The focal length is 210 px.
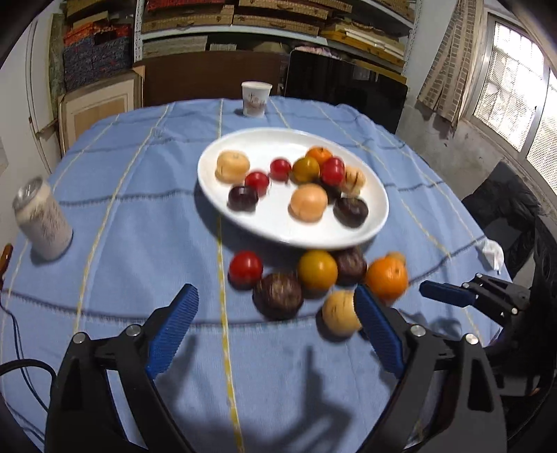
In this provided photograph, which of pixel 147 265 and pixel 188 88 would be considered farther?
pixel 188 88

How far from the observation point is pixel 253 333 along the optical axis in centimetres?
16.4

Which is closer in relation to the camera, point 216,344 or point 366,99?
point 216,344

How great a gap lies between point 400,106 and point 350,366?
1.87m

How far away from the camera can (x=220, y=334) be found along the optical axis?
15.8 cm

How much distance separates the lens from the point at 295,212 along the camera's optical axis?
0.24m

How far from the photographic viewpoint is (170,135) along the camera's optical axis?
14.39 inches

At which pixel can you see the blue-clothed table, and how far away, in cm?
(115, 195), 23.8 cm

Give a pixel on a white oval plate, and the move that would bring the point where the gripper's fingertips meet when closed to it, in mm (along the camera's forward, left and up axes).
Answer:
(240,143), offset (186, 54, 171)

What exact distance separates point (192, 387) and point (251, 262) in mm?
118

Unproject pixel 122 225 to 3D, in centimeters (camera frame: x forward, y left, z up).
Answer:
(21.0, 18.5, 0.5)

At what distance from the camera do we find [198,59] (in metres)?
0.88

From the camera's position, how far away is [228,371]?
5.41 inches

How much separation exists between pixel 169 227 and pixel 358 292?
202mm

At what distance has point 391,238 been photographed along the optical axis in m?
0.26

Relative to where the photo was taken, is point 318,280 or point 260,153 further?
point 260,153

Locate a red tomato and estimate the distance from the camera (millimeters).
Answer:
(245, 268), 176 millimeters

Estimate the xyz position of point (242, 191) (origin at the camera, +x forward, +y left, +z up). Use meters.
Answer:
(0.223, 0.035, 0.041)

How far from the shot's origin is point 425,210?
0.32 m

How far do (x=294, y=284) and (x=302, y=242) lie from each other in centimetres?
3.8

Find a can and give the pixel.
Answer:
[44, 223]
